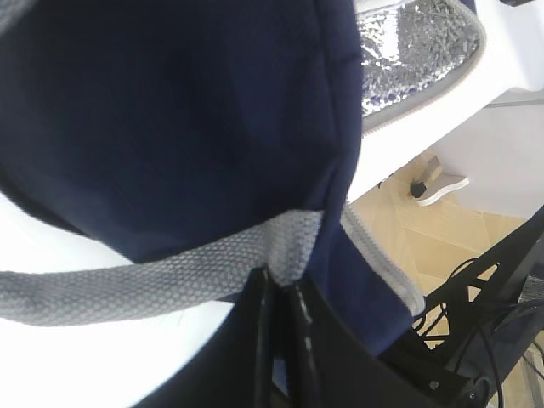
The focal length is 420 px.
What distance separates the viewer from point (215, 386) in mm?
65

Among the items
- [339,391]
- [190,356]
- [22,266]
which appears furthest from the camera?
[190,356]

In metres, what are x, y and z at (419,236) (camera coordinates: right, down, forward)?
(0.523, 0.168, 1.492)

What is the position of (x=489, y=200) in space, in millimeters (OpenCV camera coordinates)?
(694, 34, 1349)

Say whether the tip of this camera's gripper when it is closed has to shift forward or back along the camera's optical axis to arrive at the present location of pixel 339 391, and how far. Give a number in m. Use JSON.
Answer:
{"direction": "back", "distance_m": 0.056}

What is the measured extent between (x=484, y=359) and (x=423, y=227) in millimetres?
979

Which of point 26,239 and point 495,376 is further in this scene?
point 495,376

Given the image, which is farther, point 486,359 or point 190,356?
point 486,359

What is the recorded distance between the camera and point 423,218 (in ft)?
4.884

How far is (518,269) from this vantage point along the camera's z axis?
523 millimetres

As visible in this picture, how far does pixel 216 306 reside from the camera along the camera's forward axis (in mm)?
291

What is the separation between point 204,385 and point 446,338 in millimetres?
581

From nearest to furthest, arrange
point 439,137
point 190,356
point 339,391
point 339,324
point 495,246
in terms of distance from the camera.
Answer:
1. point 339,391
2. point 339,324
3. point 190,356
4. point 439,137
5. point 495,246

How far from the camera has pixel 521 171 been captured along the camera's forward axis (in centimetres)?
116.0

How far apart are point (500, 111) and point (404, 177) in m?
0.408

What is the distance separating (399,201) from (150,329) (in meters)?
1.262

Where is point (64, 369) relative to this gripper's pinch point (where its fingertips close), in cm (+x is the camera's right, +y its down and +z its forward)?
(-12.2, 7.2, 12.3)

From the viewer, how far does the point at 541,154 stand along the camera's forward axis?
1.069 meters

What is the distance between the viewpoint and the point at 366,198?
4.404 ft

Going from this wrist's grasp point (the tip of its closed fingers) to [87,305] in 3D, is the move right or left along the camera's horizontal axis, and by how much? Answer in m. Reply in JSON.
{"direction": "left", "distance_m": 0.057}

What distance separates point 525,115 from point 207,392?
115.4 centimetres

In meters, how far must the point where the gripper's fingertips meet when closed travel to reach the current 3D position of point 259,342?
0.041

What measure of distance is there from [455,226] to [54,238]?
157.0cm

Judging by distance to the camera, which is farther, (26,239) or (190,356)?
(190,356)

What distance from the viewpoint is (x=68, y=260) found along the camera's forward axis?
0.780 ft

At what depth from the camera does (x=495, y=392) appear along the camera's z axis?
55.0cm

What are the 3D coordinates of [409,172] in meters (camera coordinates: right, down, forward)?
(0.465, -0.059, 1.425)
